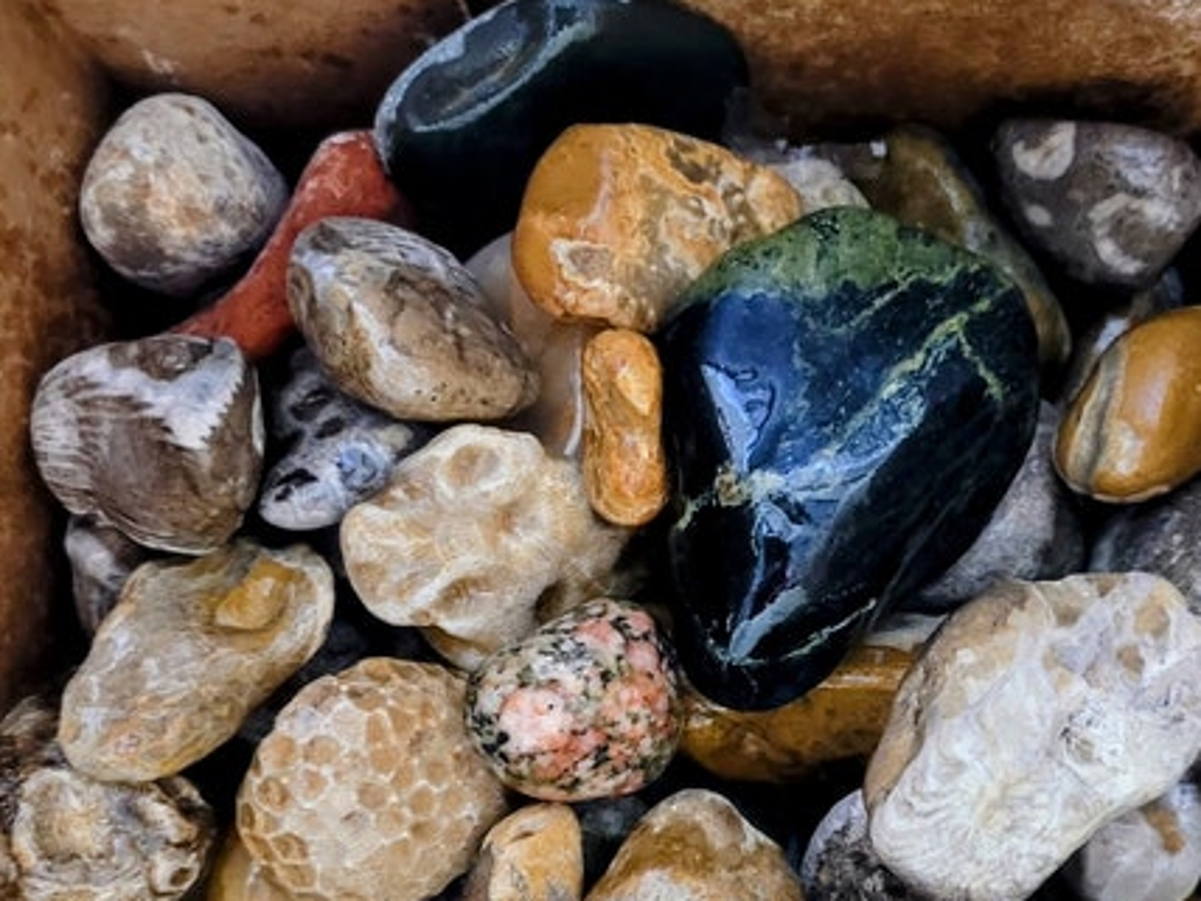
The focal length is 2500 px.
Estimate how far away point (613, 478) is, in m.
0.308
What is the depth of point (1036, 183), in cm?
33.2
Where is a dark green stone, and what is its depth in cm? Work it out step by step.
Position in the image: (834, 439)
Opposite edges: (722, 703), (918, 231)
Apparent size = sqrt((918 - 722)^2 + (703 - 231)^2) = 511 px
True size ≈ 6.2 cm
Depth = focal length * true size / apparent size = 2500 * 6.2 / 511 = 30.3 cm
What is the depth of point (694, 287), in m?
0.310
